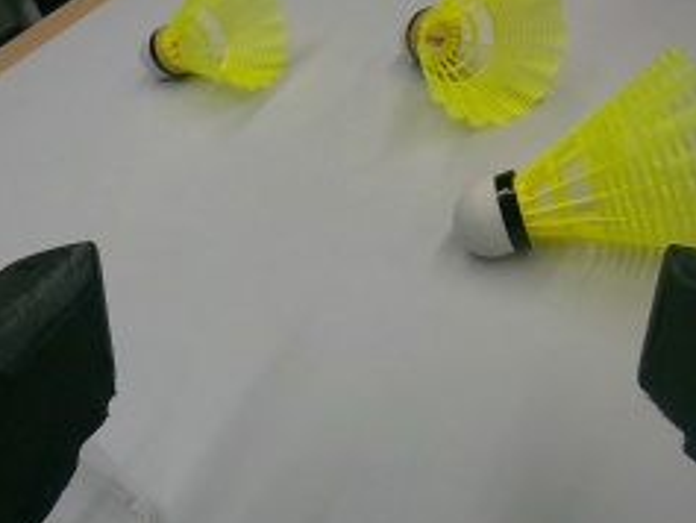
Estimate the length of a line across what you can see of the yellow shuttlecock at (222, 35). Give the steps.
True span ≈ 5.9 cm
Edges: (183, 4), (275, 77)
Span in the image = √((275 - 183)² + (77 - 4)²) = 117 px
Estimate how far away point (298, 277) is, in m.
0.24
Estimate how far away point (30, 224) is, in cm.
30.2
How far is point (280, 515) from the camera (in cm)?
17.8
